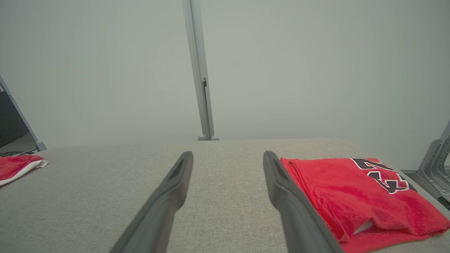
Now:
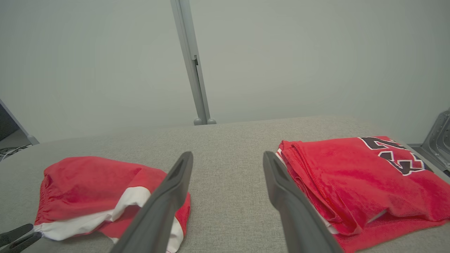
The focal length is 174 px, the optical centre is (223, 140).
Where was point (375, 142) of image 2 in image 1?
[365, 163]
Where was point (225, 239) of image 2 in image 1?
[226, 242]
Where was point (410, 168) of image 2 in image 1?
[396, 187]
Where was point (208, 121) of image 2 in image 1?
[212, 138]
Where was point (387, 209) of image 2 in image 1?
[372, 220]
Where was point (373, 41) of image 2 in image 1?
[367, 73]
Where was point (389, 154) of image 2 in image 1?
[376, 173]
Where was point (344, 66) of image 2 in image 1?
[340, 94]
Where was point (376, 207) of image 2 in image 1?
[362, 218]
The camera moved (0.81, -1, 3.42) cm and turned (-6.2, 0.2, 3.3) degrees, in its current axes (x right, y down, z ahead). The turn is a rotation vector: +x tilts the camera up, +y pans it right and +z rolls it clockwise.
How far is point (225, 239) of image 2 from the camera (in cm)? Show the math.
Match in image 1: (226, 242)
Lens distortion: small
With the camera's turn undone = (226, 242) rotated by (6.2, -0.2, -3.3) degrees = (230, 218)
Disparity in y = 218 - 239 = -21 px
Pixels from centre = 218 - 140 = 78 px
Depth = (focal length · move down - pixels from centre · move ahead) / disparity = (174 · (-1) - 78 · 3.42) / (-21) = (-174 - 266.76) / (-21) = -440.76 / (-21) = 21.0 cm
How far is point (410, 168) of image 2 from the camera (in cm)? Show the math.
Match in image 1: (396, 187)
Lens distortion: too large to triangulate
Depth ≈ 24.2 cm
